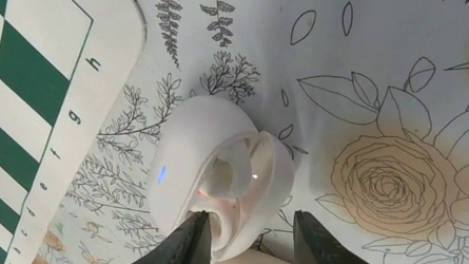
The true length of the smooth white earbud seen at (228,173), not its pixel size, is 0.8 inches.
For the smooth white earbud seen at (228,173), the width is 0.5 inches.
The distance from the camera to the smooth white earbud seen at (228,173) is 5.7 inches.
